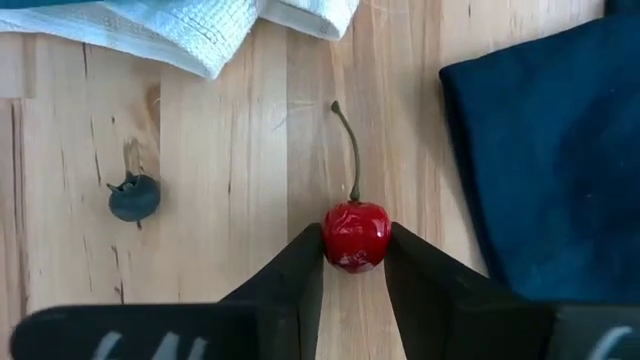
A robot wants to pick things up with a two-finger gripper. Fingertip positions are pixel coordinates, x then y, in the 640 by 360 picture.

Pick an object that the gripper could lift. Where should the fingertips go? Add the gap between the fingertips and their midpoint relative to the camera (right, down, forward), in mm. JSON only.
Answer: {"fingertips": [[140, 143], [142, 255]], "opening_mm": 37, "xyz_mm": [-62, 6, 108]}

